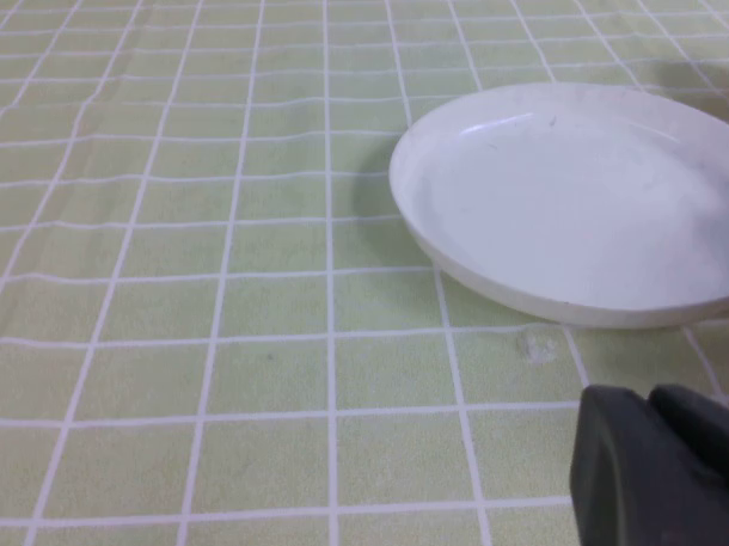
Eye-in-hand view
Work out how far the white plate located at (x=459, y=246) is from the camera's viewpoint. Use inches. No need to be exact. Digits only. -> 13
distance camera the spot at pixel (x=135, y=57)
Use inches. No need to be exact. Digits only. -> 20
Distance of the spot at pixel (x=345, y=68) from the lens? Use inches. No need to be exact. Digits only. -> 19
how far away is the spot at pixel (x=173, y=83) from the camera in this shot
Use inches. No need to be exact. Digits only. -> 19
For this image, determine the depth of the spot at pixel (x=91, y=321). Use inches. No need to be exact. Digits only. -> 12
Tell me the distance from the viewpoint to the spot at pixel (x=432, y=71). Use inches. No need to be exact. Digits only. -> 19
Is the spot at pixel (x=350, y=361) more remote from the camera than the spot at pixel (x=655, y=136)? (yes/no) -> no
